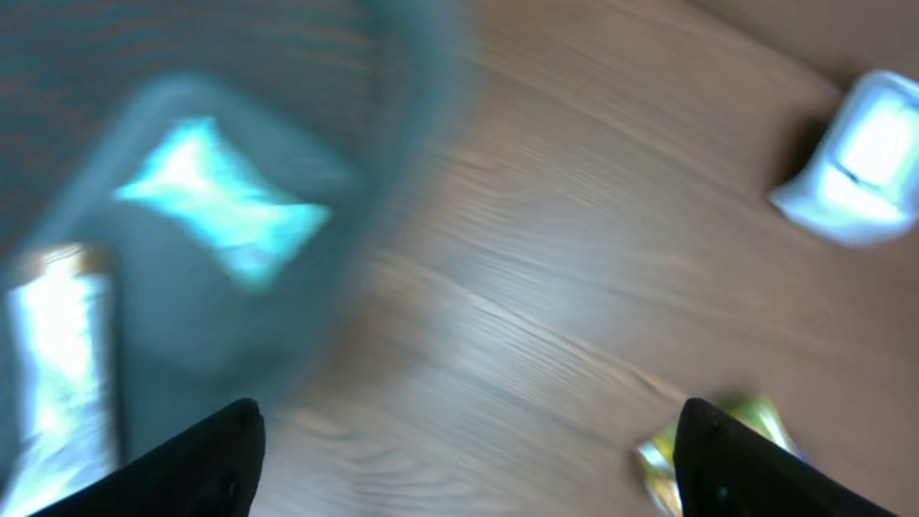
find the forward offset of the pale green packet at pixel 198,184 from the fingertips along the gripper's pointing direction
[cm] Round it. Tell me briefly.
Answer:
31 cm ahead.
Q: lateral offset of the pale green packet at pixel 198,184 from the end effector's fingertips. [cm] Round it. Tell me briefly.
Answer:
Should be 22 cm to the left.
